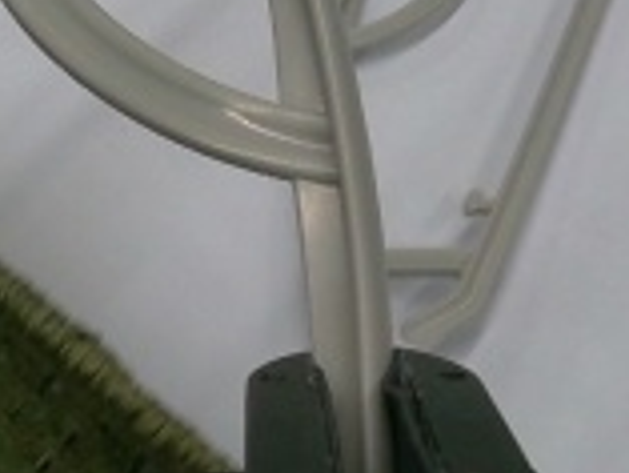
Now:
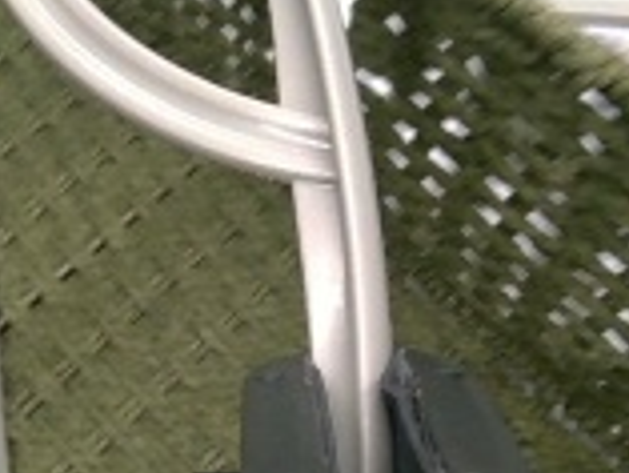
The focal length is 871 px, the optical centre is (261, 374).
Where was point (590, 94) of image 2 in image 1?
out of view
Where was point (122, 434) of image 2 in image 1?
out of view
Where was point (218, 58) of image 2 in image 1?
[49, 372]
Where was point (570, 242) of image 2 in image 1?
out of view
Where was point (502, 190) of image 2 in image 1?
out of view
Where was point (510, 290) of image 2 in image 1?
out of view
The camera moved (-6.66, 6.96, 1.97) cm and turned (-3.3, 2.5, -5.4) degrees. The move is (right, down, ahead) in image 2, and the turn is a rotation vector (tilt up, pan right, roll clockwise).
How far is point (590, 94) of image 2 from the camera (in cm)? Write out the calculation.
Same point in image 1: out of view, so can't triangulate
Depth by eye ≈ 15.0 cm
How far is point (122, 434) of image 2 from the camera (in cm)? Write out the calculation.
Same point in image 1: out of view, so can't triangulate
Depth by eye ≈ 24.2 cm
